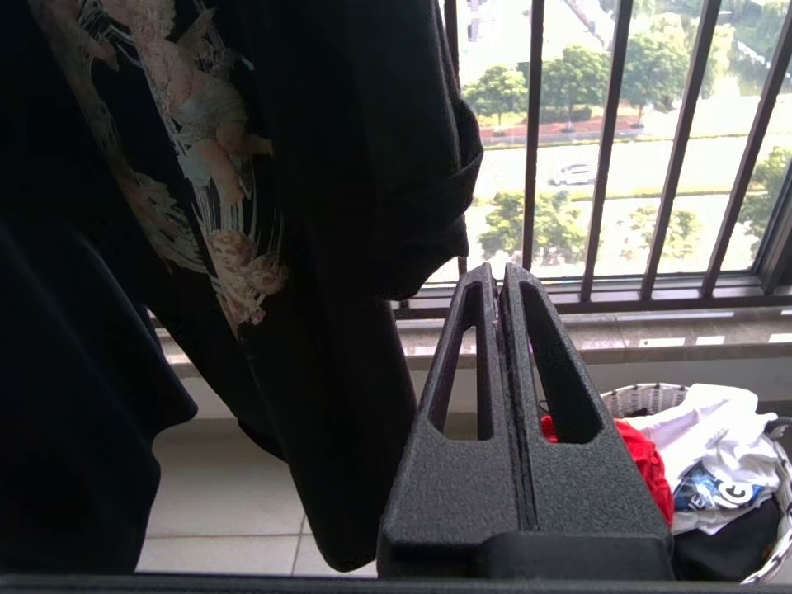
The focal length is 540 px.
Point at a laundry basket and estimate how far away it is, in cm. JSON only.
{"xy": [644, 398], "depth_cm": 94.7}
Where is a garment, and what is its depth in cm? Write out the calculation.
Pixel: (714, 446)
Edges: (690, 388), (740, 515)
Apparent size = sqrt((740 - 690)**2 + (515 - 388)**2) = 136 px
Actual size ~ 21.2 cm
Depth = focal length * actual size / apparent size = 540 * 21.2 / 136 = 84.2 cm
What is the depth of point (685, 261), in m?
1.12
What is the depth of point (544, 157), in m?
0.95
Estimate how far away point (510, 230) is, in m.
1.06
